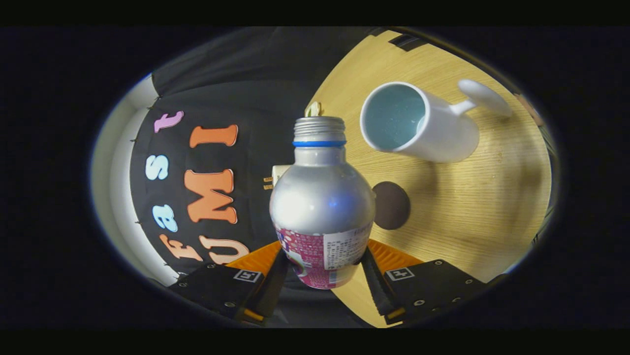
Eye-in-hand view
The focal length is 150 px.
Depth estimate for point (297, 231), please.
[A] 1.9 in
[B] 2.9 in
B
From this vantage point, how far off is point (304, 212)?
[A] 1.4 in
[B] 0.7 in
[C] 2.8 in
C
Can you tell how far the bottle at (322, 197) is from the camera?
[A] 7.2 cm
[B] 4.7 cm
A
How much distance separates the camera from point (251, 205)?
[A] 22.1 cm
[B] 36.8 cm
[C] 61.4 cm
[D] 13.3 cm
C
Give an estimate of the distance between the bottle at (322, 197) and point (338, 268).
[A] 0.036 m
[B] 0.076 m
B
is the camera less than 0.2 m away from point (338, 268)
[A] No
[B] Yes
B
